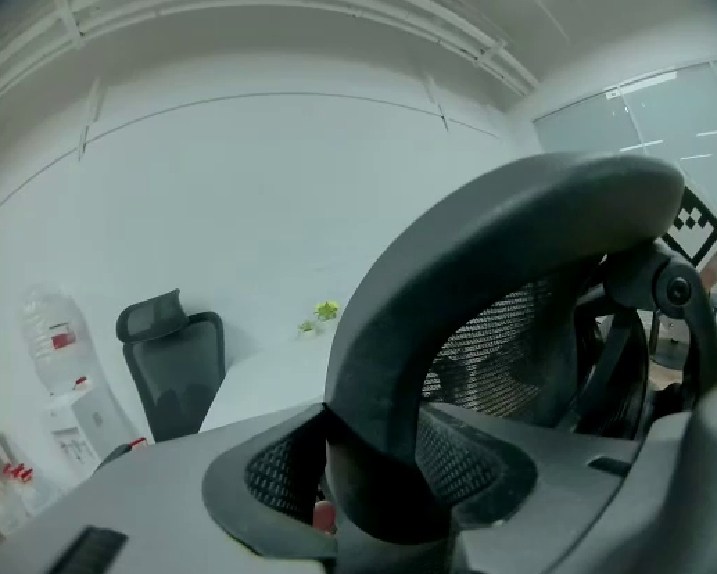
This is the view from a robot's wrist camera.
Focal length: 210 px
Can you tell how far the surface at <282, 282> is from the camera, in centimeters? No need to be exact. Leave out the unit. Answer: 102
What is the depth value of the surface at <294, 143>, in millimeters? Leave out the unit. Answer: 1065
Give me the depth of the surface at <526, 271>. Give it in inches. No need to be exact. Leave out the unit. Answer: 3
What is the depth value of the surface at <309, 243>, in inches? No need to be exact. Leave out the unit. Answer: 43
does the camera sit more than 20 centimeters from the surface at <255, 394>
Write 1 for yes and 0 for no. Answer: 1
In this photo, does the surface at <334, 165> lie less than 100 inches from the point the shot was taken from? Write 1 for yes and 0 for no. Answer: 1
